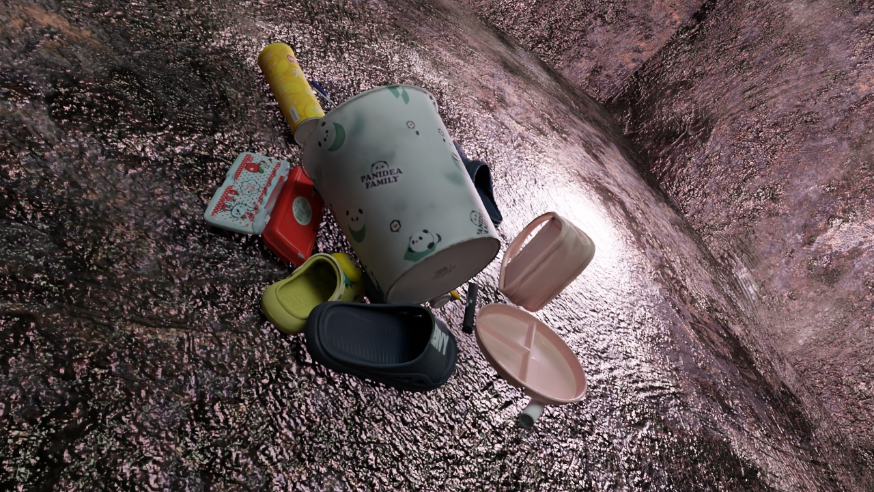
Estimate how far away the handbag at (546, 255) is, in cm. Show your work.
Edge pixels: (575, 225), (508, 299)
Physical span across the line of sight ≈ 20.5 cm
Apparent span = √((575 - 508)² + (299 - 225)²) = 100 px
Focal length ≈ 630 px
Depth = focal length · physical span / apparent span = 630 · 20.5 / 100 = 129.2 cm
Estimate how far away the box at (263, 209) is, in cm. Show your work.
Edge pixels: (217, 189), (315, 240)
Physical span across the line of sight ≈ 16.2 cm
Apparent span = √((315 - 217)² + (240 - 189)²) = 110 px
Depth = focal length · physical span / apparent span = 630 · 16.2 / 110 = 92.8 cm
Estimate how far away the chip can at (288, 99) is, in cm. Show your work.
Edge pixels: (268, 44), (311, 131)
Physical span across the line of sight ≈ 17.8 cm
Apparent span = √((311 - 268)² + (131 - 44)²) = 97 px
Depth = focal length · physical span / apparent span = 630 · 17.8 / 97 = 115.6 cm
